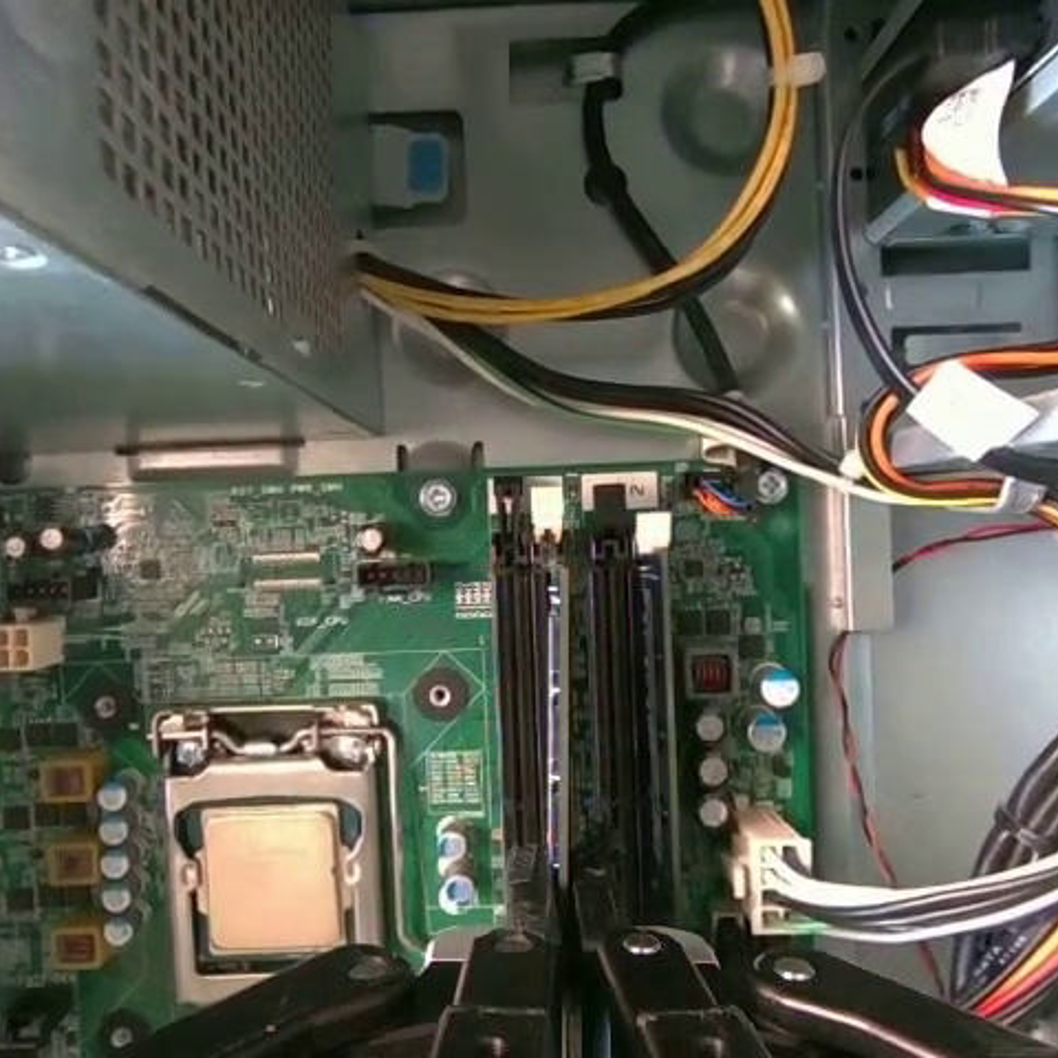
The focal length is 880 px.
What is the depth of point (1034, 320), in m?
0.193
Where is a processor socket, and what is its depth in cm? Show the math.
Pixel: (270, 871)
Edge pixels: (170, 860), (383, 840)
Span in the image = √((383 − 170)² + (860 − 840)²) = 214 px
True span ≈ 4.7 cm
Distance from the camera = focal length × true span ÷ span in the image = 880 × 4.7 ÷ 214 = 19.3 cm
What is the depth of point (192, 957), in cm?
18.9
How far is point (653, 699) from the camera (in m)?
0.176
